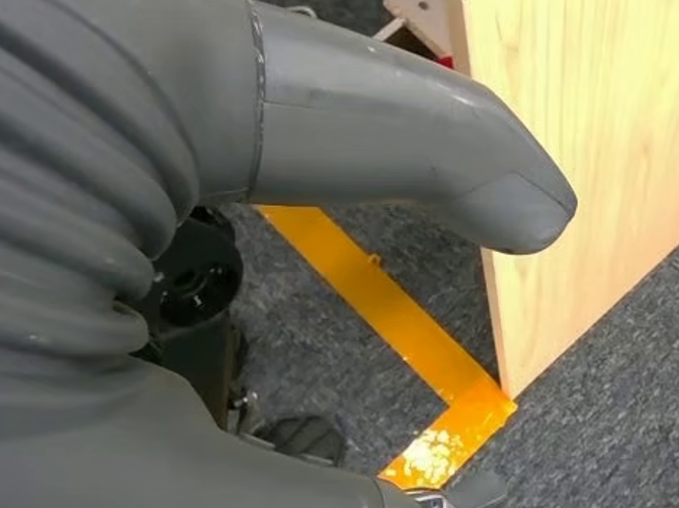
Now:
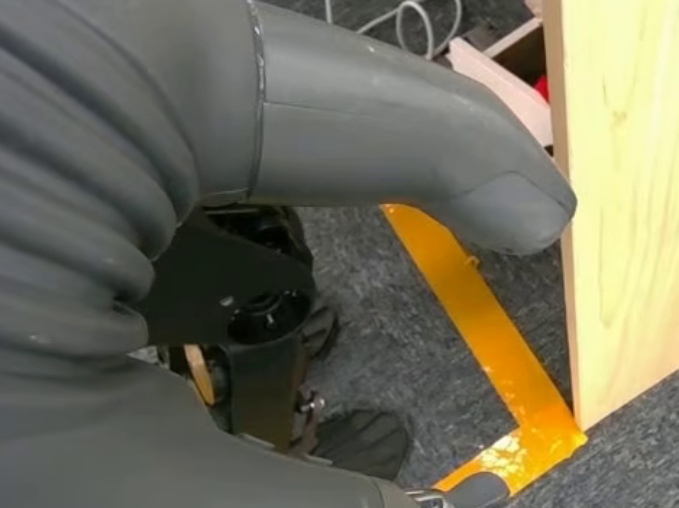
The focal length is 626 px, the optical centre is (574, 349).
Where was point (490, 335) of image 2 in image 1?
[404, 326]
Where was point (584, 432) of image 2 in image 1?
[513, 400]
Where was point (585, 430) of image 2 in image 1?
[514, 398]
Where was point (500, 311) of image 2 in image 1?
[410, 302]
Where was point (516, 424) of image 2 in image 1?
[446, 405]
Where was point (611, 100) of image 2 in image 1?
[503, 33]
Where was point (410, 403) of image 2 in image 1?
[335, 404]
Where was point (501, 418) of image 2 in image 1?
[430, 402]
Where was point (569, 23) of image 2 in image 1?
out of view
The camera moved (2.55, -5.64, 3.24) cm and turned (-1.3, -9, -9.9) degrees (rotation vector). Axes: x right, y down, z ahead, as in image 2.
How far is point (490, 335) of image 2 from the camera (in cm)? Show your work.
Same point in image 1: (404, 326)
Lens distortion: small
Without the rotation = (404, 326) rotated by (1.3, 9, 9.9) degrees = (513, 293)
Shift in y = 293 - 335 = -42 px
Pixels from centre = 293 - 349 = -56 px
Depth = (focal length * move down - pixels from centre * move ahead) / shift = (626 * (-5.64) - (-56) * 3.24) / (-42) = (-3530.64 - (-181.44)) / (-42) = -3349.2 / (-42) = 79.7 cm
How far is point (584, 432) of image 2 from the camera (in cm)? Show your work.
Same point in image 1: (513, 400)
Lens distortion: small
Without the rotation = (513, 400) rotated by (1.3, 9, 9.9) degrees = (605, 383)
Shift in y = 383 - 432 = -49 px
Pixels from centre = 383 - 349 = 34 px
Depth = (focal length * move down - pixels from centre * move ahead) / shift = (626 * (-5.64) - 34 * 3.24) / (-49) = (-3530.64 - 110.16) / (-49) = -3640.8 / (-49) = 74.3 cm
